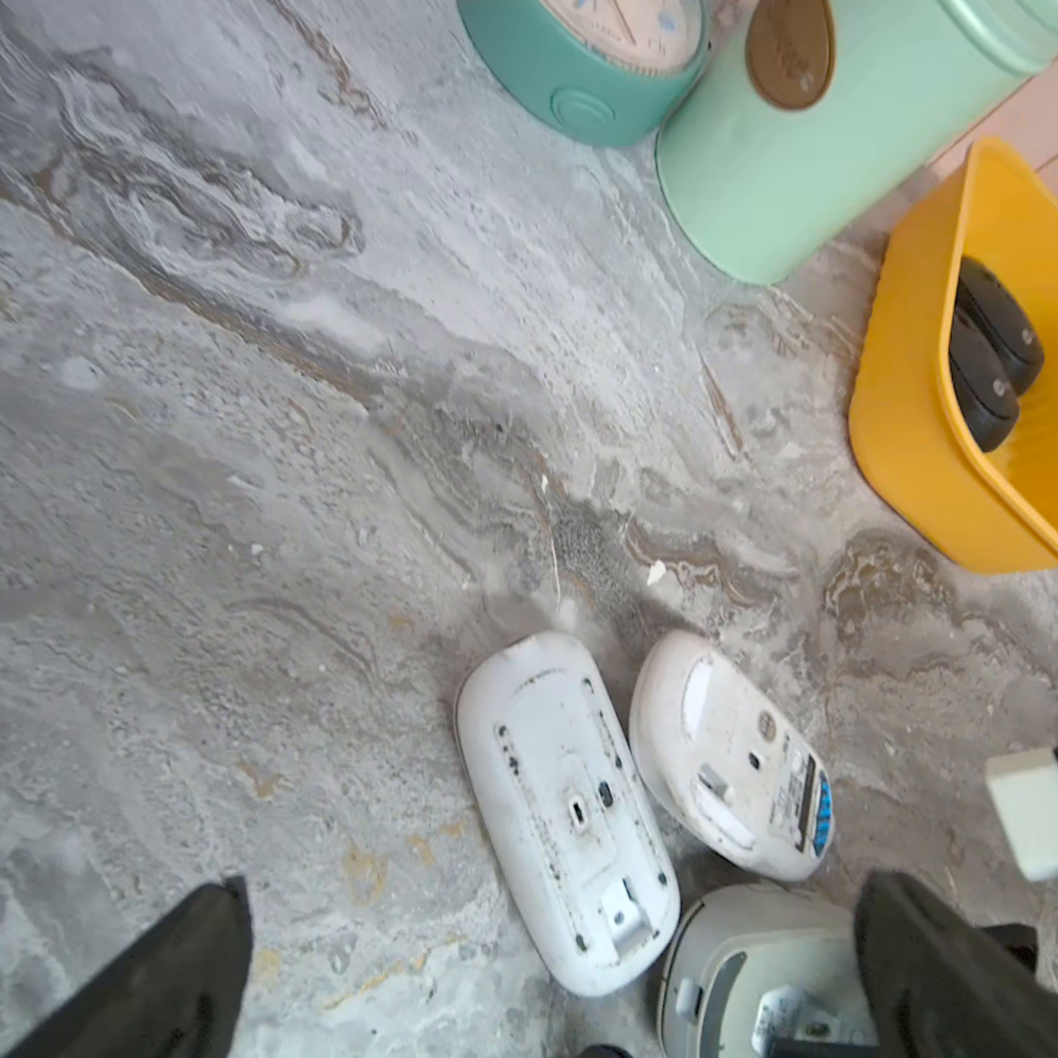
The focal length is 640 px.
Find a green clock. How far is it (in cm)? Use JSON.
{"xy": [585, 24], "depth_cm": 27.9}
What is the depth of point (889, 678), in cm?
33.0
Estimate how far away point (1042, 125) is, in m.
0.481
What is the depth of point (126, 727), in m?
0.180
